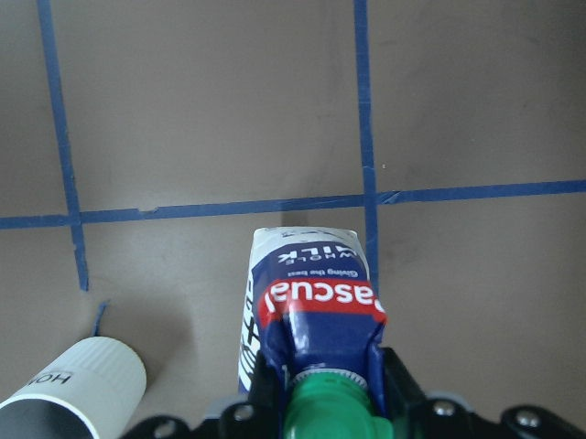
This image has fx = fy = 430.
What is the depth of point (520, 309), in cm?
36.0
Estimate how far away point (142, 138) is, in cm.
34.2
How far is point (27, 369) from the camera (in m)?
0.38
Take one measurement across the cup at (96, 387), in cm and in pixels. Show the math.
Actual span ≈ 9.8 cm
Edges: (21, 387), (145, 387)
Span in pixels = 145 − 21 = 124 px
